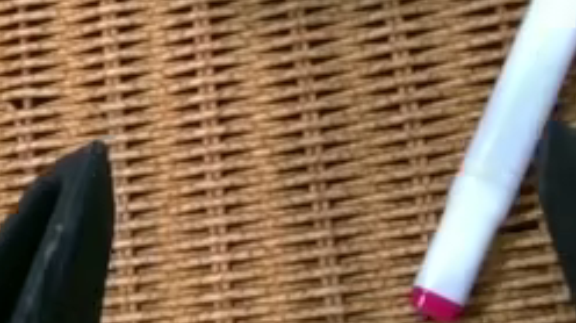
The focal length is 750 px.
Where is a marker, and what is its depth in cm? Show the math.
Position in the image: (488, 182)
Edges: (513, 47), (564, 69)
Size in pixels = √((564 − 513)² + (69 − 47)²) = 56 px
Actual size ≈ 1.4 cm
Distance from the camera = focal length × actual size ÷ size in pixels = 750 × 1.4 ÷ 56 = 18.8 cm
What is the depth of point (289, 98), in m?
0.220
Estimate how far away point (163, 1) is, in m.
0.229
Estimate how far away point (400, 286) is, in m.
0.204
